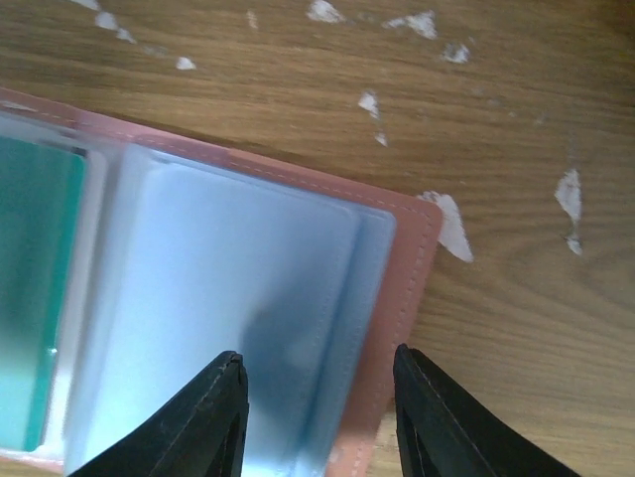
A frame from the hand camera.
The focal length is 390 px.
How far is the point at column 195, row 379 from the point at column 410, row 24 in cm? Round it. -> 10 cm
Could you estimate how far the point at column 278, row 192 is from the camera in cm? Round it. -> 10 cm
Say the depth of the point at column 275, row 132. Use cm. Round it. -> 10 cm
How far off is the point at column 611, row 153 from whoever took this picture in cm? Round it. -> 10 cm
